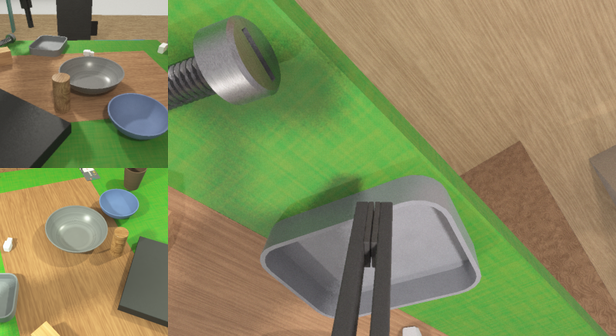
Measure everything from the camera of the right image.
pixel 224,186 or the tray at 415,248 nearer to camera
pixel 224,186
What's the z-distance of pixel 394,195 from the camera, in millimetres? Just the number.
208
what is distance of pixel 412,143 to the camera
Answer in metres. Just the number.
0.204
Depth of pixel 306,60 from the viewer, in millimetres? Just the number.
168
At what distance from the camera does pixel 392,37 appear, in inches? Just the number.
37.2
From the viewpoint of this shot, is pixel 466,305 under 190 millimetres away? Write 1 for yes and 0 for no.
0
